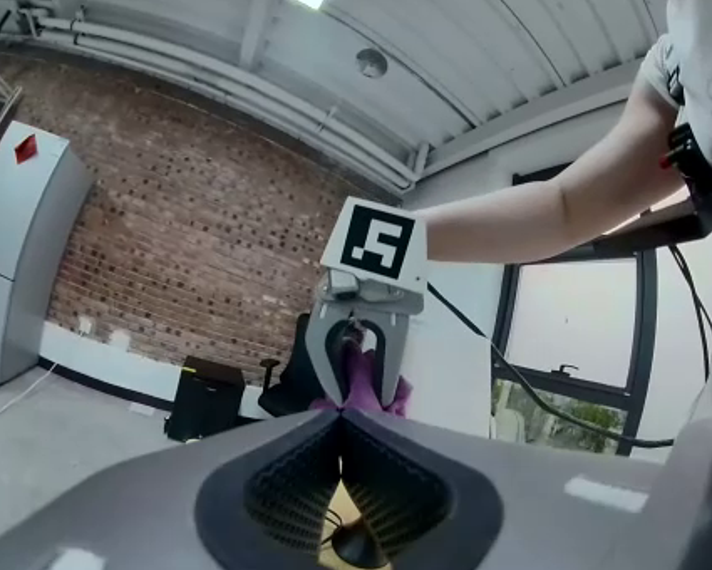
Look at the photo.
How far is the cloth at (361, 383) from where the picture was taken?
roughly 0.235 meters

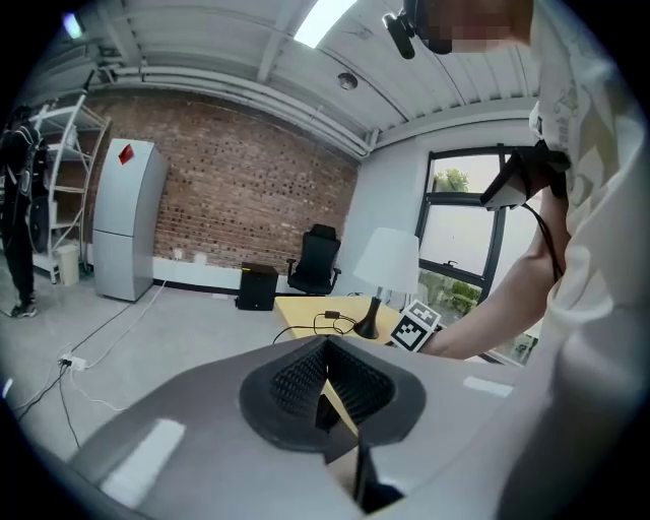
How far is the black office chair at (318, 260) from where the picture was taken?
roughly 2.009 meters

